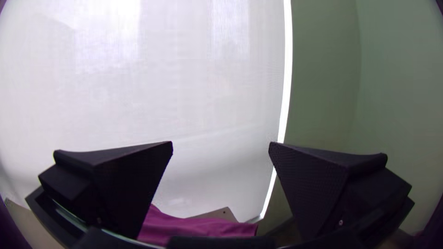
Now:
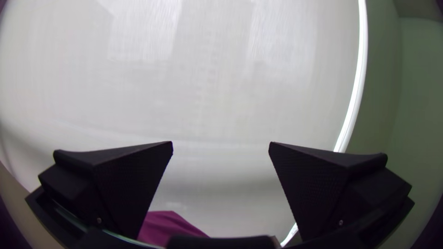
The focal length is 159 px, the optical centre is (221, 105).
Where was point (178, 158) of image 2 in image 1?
hidden
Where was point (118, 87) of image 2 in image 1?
[86, 124]
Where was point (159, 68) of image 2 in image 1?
[105, 106]
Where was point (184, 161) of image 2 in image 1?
hidden
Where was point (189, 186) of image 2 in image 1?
hidden
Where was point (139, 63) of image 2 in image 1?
[93, 106]
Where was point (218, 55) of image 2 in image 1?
[137, 87]
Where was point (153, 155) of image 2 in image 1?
on the gripper
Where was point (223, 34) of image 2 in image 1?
[136, 72]
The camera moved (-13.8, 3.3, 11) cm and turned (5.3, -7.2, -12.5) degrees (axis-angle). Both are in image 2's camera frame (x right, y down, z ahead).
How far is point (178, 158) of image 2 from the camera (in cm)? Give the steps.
Same point in image 1: hidden, so can't triangulate
Depth by eye ~ 26.9 cm
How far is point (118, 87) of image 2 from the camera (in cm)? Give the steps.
Same point in image 1: (86, 124)
Lens distortion: too large to triangulate
Depth by eye ~ 21.5 cm
